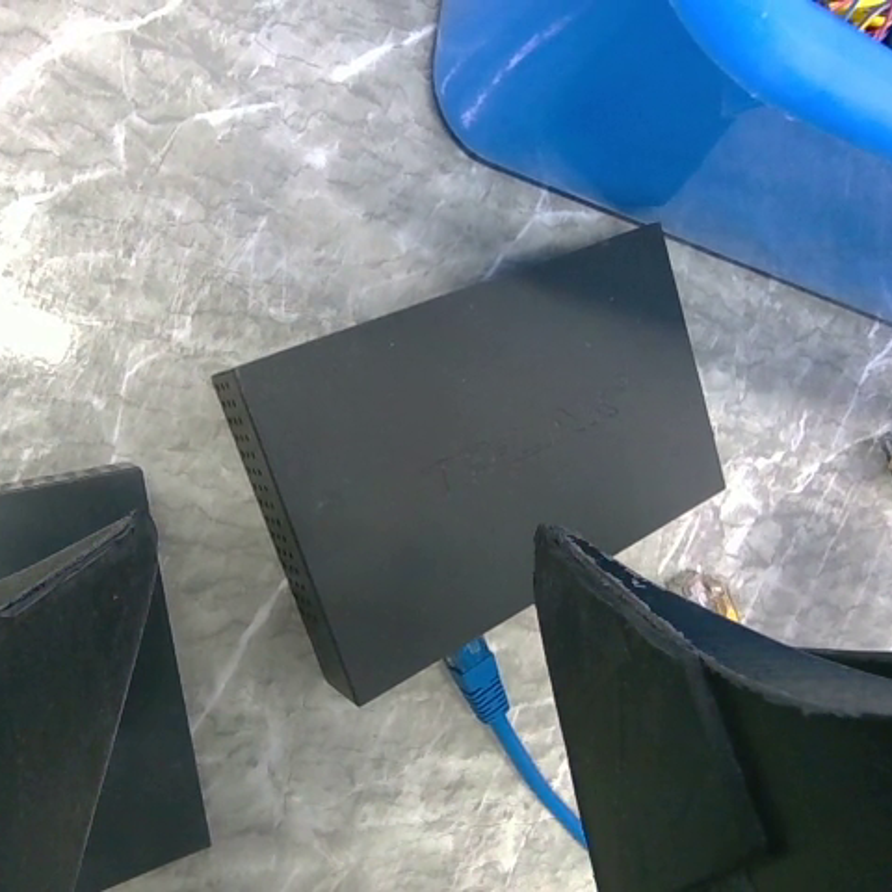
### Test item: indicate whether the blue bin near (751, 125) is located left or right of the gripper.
Easy: right.

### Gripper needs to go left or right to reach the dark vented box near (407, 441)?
My answer: right.

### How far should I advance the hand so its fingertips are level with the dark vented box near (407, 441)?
Approx. 5.2 cm.

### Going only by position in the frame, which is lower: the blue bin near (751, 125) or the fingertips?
In the frame, the fingertips appear lower than the blue bin near (751, 125).

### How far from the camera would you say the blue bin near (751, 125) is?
Approximately 16.7 cm.

